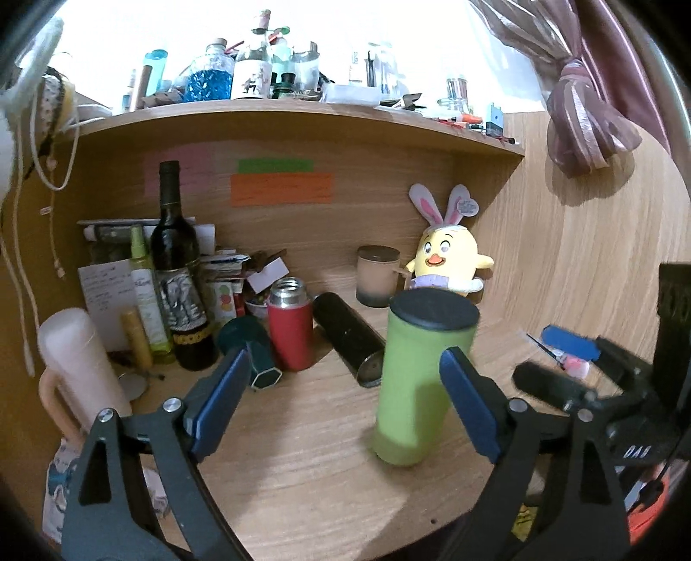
Along the camera's viewing axis, the tall green cup is 16.9 centimeters out.
The wooden desk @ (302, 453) and the wine bottle @ (176, 267) sit about 26.4 centimeters from each other.
Of the black cylinder and the wooden desk, the lower depth value goes to the wooden desk.
The camera is separated from the red flask by 33.6 centimeters.
In camera coordinates, the mug has a depth of 52.7 centimeters.
The distance between the lens and the yellow plush chick is 52.1 centimeters.
As the crow flies, the tall green cup @ (416, 379) to the red flask @ (291, 330) is 20.4 centimeters.
